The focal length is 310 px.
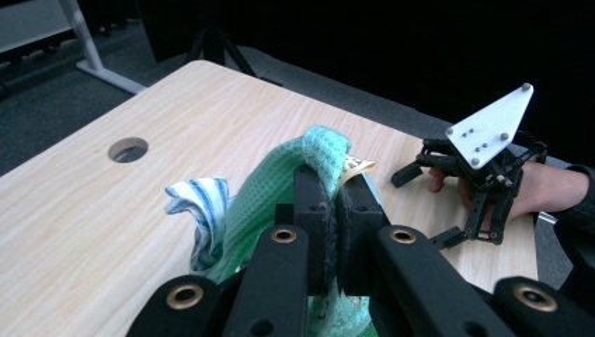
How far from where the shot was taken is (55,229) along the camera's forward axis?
1.040 feet

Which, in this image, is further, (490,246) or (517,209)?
(490,246)

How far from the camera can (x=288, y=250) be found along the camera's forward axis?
6.6 centimetres

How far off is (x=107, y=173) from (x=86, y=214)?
60mm

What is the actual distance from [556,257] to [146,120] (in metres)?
1.406

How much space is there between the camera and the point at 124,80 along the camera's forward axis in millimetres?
1583

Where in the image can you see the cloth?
(281, 190)

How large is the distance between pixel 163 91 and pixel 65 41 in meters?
1.840

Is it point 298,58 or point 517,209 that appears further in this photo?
point 298,58

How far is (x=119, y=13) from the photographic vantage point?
2.000m

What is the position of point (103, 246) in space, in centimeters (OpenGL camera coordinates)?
(-19.9, -8.0, -31.0)

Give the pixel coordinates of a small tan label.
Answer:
(358, 166)

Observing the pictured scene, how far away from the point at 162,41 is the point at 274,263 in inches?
66.38

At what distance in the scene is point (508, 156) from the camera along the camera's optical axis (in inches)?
11.87

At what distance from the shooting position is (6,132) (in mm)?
1297

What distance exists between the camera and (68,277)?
0.286 metres

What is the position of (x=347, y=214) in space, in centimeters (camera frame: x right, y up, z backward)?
(1.3, -1.2, -7.8)

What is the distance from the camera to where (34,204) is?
0.335 m
